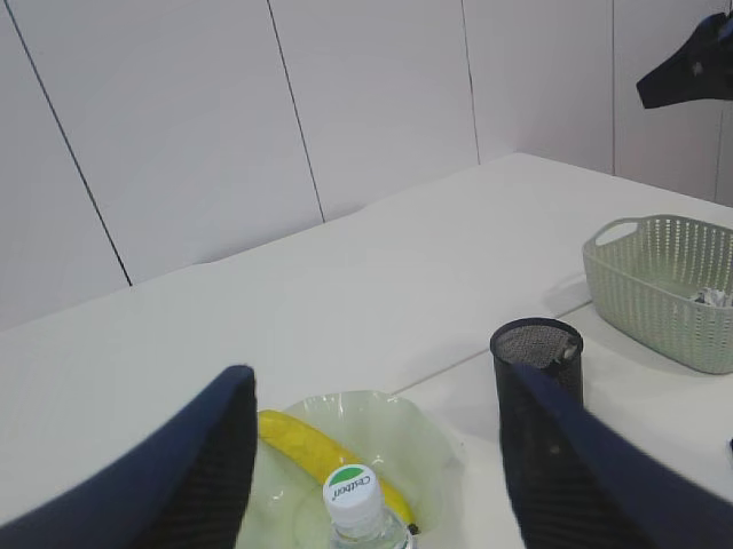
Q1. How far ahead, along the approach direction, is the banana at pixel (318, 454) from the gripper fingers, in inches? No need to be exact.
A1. Approx. 13 in

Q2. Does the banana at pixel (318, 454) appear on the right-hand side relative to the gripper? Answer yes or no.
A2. No

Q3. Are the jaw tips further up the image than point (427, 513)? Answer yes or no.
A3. Yes

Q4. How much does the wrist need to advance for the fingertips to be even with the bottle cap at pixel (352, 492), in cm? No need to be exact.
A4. Approx. 14 cm

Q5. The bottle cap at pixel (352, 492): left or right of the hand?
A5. Left

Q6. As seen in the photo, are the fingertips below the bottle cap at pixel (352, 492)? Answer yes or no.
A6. No

